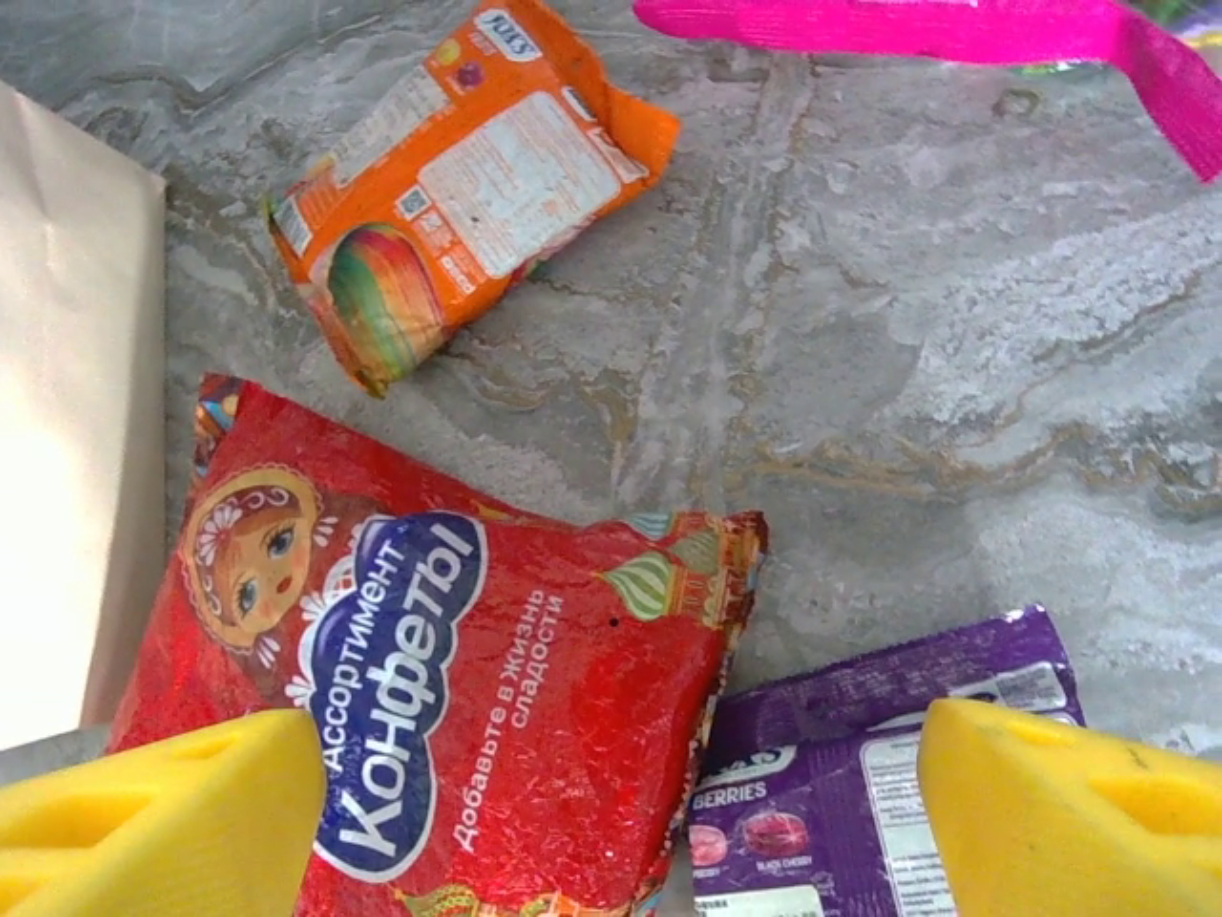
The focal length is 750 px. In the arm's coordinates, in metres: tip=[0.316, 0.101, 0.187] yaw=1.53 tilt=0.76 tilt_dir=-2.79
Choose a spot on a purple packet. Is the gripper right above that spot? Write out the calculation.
Purple packet: at (898, 782)
Going straight down, the gripper lands at: (787, 681)
Offset right in the picture ≈ 0.030 m
Offset up in the picture ≈ -0.027 m
Picture right, in the arm's axes = (cos(yaw), sin(yaw)) = (cos(1.53), sin(1.53)) = (0.041, 0.999)
Picture up, in the arm's axes = (-sin(yaw), cos(yaw)) = (-0.999, 0.041)
Move = offset right * picture right + offset up * picture up = 0.030 * (0.041, 0.999) + (-0.027) * (-0.999, 0.041) = (0.028, 0.029) m
Target = tip + move = (0.316, 0.101) + (0.028, 0.029) = (0.344, 0.130) m
Length of the move = sqrt(0.028^2 + 0.029^2) = 0.040 m
Lined up (within 0.02 m)? 0.040 >= 0.02, so no
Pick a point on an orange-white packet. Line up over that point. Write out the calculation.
Orange-white packet: at (459, 182)
Going straight down, the gripper lands at: (787, 681)
Offset right in the picture ≈ -0.108 m
Offset up in the picture ≈ 0.190 m
Picture right, in the arm's axes = (cos(yaw), sin(yaw)) = (cos(1.53), sin(1.53)) = (0.041, 0.999)
Picture up, in the arm's axes = (-sin(yaw), cos(yaw)) = (-0.999, 0.041)
Move = offset right * picture right + offset up * picture up = -0.108 * (0.041, 0.999) + 0.190 * (-0.999, 0.041) = (-0.194, -0.100) m
Target = tip + move = (0.316, 0.101) + (-0.194, -0.100) = (0.122, 0.001) m
Length of the move = sqrt((-0.194)^2 + (-0.100)^2) = 0.218 m
Lined up before the move (within 0.02 m)? 0.218 >= 0.02, so no
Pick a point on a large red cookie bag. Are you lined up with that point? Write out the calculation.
Large red cookie bag: at (440, 707)
Going straight down, the gripper lands at: (787, 681)
Offset right in the picture ≈ -0.101 m
Offset up in the picture ≈ -0.005 m
Picture right, in the arm's axes = (cos(yaw), sin(yaw)) = (cos(1.53), sin(1.53)) = (0.041, 0.999)
Picture up, in the arm's axes = (-sin(yaw), cos(yaw)) = (-0.999, 0.041)
Move = offset right * picture right + offset up * picture up = -0.101 * (0.041, 0.999) + (-0.005) * (-0.999, 0.041) = (0.001, -0.101) m
Target = tip + move = (0.316, 0.101) + (0.001, -0.101) = (0.317, 0.000) m
Length of the move = sqrt(0.001^2 + (-0.101)^2) = 0.101 m
Lined up (within 0.02 m)? 0.101 >= 0.02, so no
